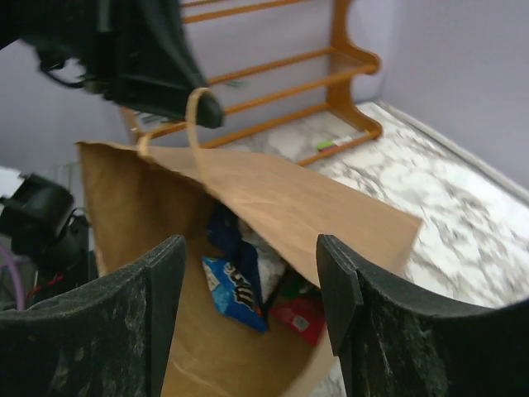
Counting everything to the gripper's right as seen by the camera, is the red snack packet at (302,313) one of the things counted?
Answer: Yes.
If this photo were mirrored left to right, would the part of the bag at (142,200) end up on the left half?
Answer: No.
